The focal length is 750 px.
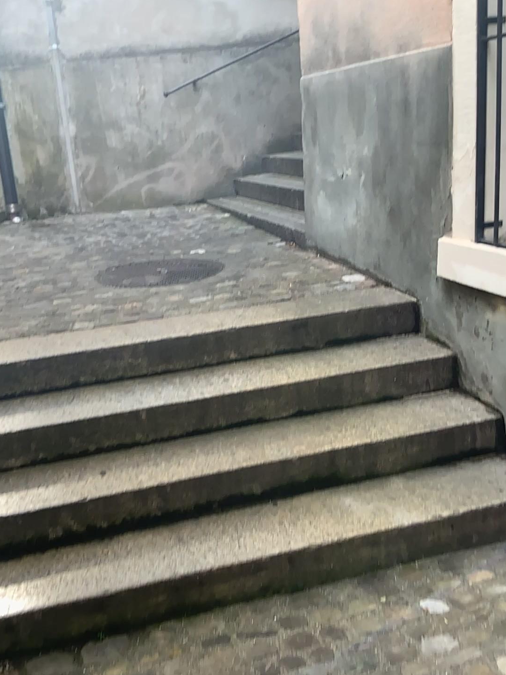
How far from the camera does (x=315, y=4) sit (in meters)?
3.88

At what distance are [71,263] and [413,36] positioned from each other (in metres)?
2.27

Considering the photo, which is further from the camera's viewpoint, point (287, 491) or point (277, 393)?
point (277, 393)

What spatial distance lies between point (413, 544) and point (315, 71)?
8.46 feet

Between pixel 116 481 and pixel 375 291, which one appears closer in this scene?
pixel 116 481

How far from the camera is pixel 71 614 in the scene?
2.18m

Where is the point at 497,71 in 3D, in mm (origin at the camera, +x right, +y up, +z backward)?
(872, 949, -2704)

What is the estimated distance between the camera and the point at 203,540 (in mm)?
2380

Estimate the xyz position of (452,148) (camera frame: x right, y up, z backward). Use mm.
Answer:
(747, 710, -2842)

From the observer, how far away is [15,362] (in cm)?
285

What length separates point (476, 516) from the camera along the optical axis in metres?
2.53

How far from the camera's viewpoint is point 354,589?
232cm

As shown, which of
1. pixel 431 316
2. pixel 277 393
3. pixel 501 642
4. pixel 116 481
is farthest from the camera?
pixel 431 316

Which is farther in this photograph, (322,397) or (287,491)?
(322,397)

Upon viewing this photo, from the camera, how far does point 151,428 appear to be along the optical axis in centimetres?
274

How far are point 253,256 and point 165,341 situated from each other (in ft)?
4.05

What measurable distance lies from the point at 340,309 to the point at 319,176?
47.4 inches

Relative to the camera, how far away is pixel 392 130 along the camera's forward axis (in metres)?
3.31

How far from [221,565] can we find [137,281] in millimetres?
1791

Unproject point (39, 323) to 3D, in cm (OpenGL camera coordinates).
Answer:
(-90, 6, -311)

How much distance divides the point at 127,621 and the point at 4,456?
0.78 m

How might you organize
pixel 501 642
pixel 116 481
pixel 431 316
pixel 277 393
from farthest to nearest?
pixel 431 316 > pixel 277 393 > pixel 116 481 > pixel 501 642

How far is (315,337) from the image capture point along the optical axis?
3.15 m
